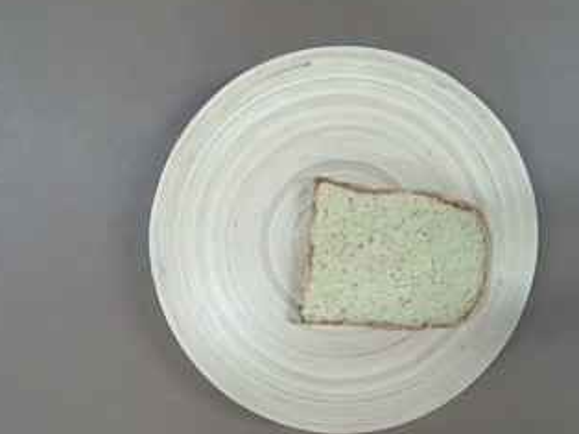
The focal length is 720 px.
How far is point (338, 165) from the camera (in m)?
0.574
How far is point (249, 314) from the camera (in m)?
0.585
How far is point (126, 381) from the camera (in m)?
0.610
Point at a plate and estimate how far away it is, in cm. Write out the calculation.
Pixel: (360, 115)
Endpoints: (150, 241), (535, 241)
Size in pixels = 535 − 150 = 385 px
Physical size ≈ 30.3 cm
Distance = focal length × physical size / size in pixels = 720 × 30.3 / 385 = 56.7 cm
